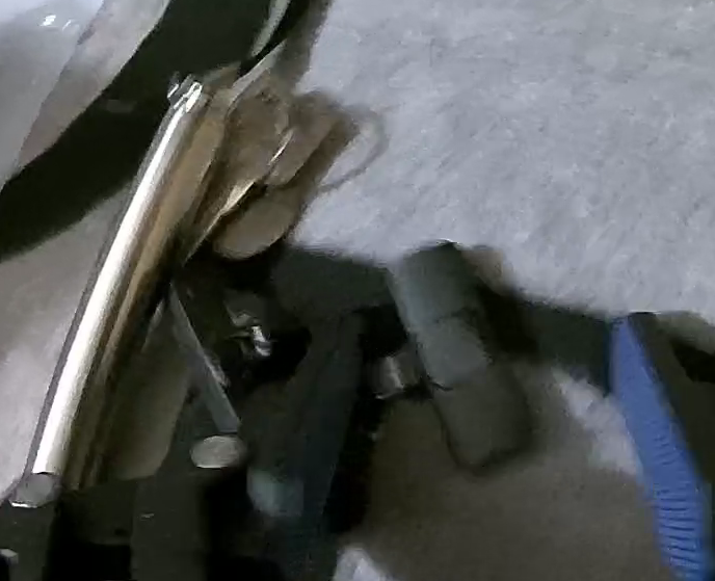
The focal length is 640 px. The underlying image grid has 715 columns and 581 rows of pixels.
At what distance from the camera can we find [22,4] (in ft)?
0.654

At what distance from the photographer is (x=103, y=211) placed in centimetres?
15.6

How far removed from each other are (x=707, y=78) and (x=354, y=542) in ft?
0.438

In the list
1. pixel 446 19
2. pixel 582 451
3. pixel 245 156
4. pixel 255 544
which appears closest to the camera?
pixel 255 544

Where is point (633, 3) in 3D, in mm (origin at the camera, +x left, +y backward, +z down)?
(-73, -148, -76)

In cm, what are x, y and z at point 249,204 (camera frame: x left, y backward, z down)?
(2.5, -14.5, -1.9)

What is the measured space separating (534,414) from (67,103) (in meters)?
0.154

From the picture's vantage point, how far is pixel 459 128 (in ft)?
0.473

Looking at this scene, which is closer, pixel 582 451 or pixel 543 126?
pixel 582 451

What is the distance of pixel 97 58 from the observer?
17.9 cm

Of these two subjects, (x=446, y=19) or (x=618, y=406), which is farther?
(x=446, y=19)

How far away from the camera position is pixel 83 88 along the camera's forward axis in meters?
0.175

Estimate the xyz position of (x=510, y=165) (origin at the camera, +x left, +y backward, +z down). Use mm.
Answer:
(-34, -137, -27)

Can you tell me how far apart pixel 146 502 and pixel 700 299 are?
0.107 meters

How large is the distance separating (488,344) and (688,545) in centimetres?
6.0

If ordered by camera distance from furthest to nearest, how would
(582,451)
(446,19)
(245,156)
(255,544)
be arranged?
(446,19) → (245,156) → (582,451) → (255,544)

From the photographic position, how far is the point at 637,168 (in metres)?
0.131

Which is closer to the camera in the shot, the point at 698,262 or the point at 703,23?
the point at 698,262

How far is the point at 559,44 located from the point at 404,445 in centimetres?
10.5

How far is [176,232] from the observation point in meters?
0.131

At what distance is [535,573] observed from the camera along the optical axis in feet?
0.344

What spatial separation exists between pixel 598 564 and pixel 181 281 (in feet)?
0.316

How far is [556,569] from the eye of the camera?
104mm
